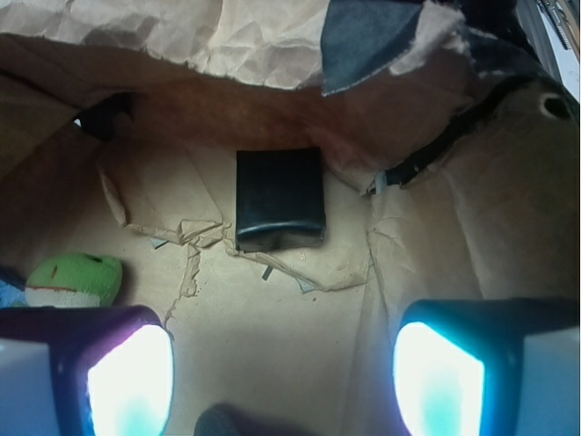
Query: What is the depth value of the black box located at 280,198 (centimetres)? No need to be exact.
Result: 14 cm.
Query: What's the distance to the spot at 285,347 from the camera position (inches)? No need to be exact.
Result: 6 in.
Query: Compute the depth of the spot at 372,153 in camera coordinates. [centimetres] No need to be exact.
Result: 14 cm.
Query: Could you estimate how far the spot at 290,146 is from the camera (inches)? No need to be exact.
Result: 6 in.
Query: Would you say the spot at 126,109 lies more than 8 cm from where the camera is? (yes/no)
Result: Yes.
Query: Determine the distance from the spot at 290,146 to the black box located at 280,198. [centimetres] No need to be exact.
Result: 4 cm.
